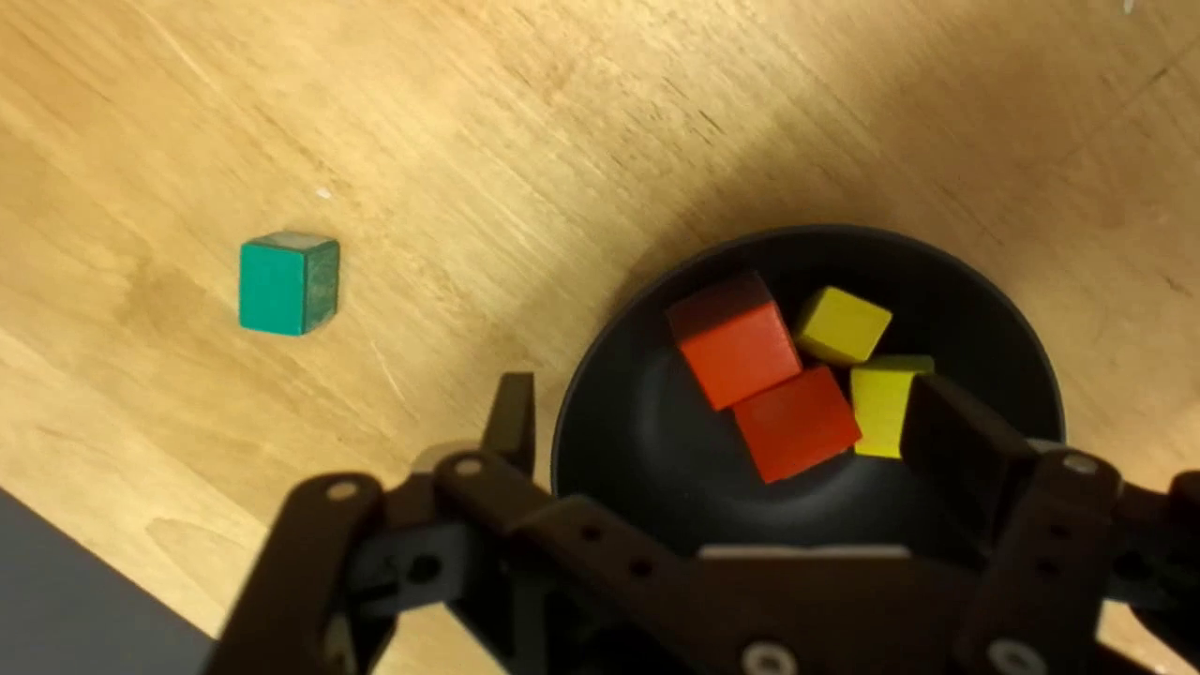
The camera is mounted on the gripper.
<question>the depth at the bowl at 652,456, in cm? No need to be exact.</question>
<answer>That's 29 centimetres.</answer>
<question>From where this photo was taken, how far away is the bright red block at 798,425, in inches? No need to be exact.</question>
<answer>I'd estimate 10 inches.</answer>
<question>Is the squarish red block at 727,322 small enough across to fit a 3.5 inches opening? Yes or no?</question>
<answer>Yes</answer>
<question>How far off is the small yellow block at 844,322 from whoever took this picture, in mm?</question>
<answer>It's 257 millimetres away.</answer>
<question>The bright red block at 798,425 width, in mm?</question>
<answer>That'd be about 40 millimetres.</answer>
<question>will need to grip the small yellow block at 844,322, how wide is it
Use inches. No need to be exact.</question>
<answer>Approximately 1 inch.</answer>
